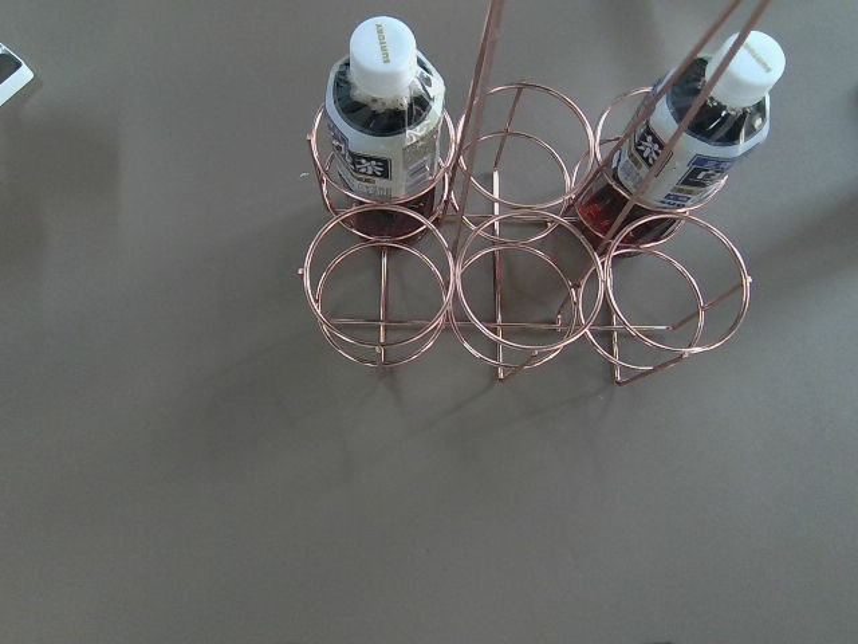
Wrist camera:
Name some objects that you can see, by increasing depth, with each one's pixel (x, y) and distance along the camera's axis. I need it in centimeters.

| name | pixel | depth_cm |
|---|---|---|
| copper wire bottle rack | [518, 283] | 48.5 |
| white rectangular object | [15, 73] | 49.6 |

